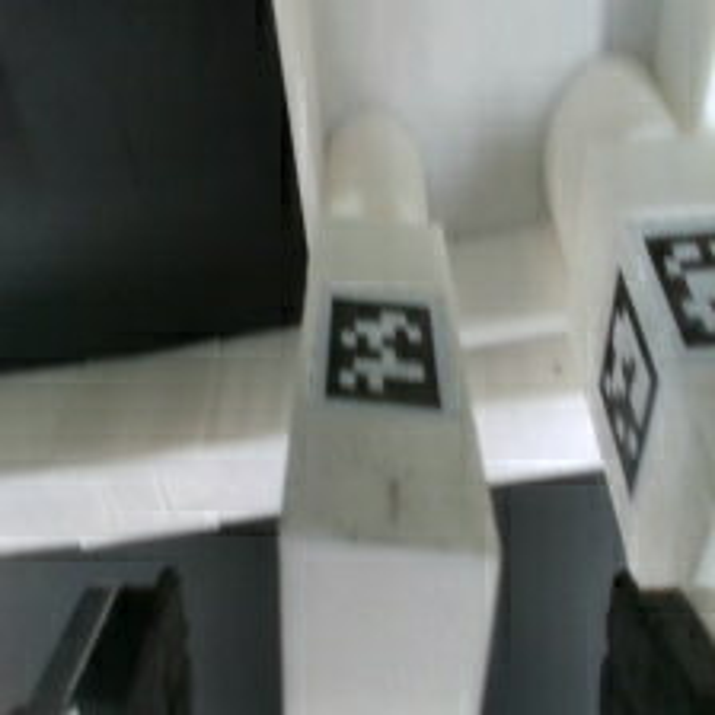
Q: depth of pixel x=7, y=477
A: about 16.2 centimeters
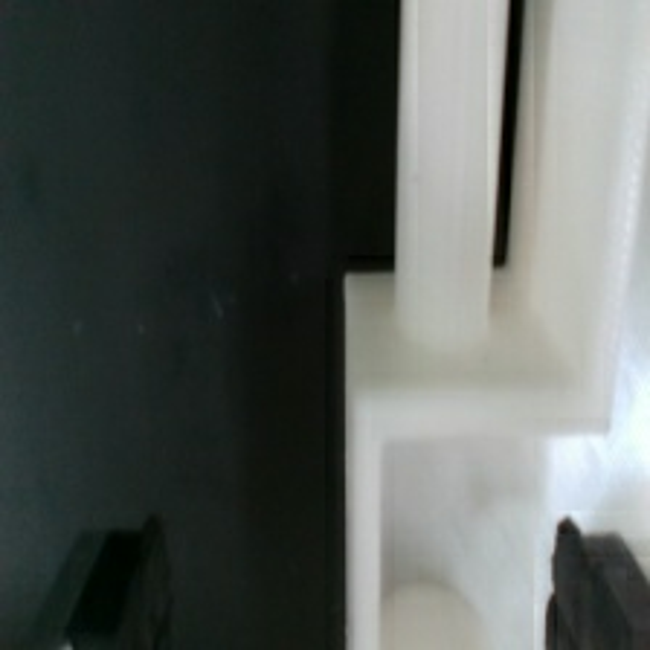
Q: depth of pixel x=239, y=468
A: about 9.7 centimeters
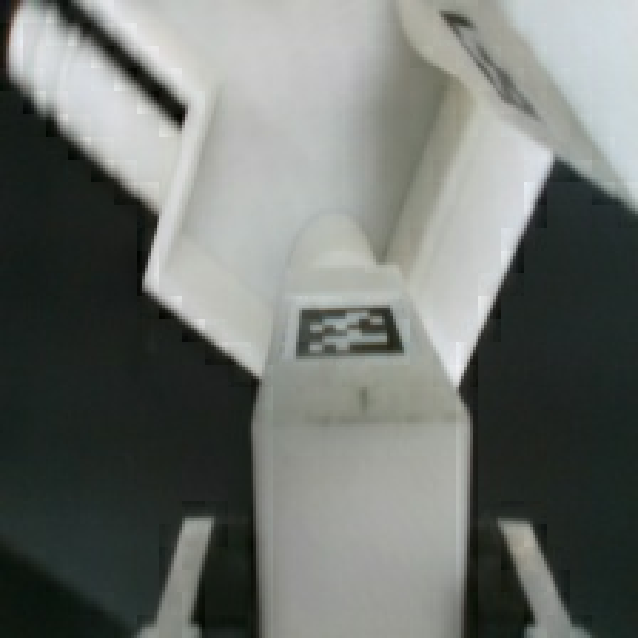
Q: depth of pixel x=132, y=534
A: about 17.4 centimeters
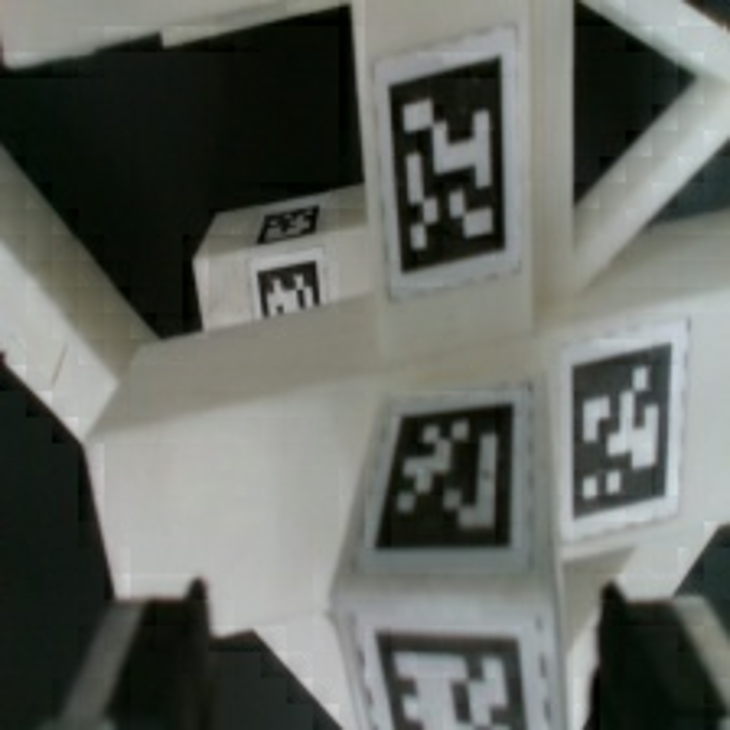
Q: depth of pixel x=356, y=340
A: about 11.3 centimeters
